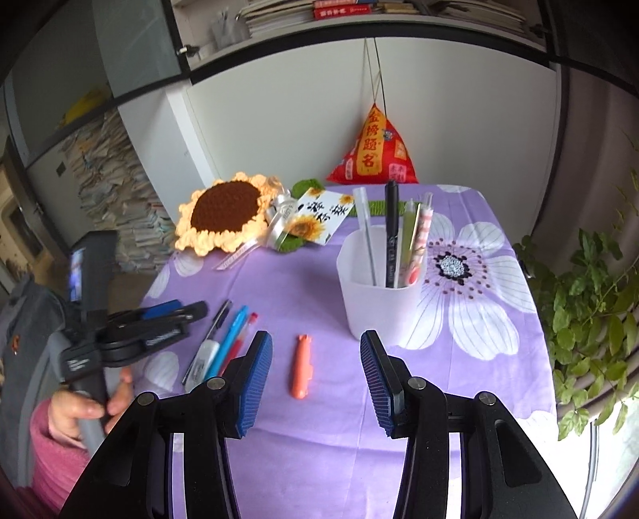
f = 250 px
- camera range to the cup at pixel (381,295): 17.1 centimeters
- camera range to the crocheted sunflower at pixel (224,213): 35.6 centimeters
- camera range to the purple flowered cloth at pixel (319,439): 18.0 centimeters
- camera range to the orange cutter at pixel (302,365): 22.4 centimeters
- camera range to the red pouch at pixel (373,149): 45.5 centimeters
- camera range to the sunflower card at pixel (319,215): 35.6 centimeters
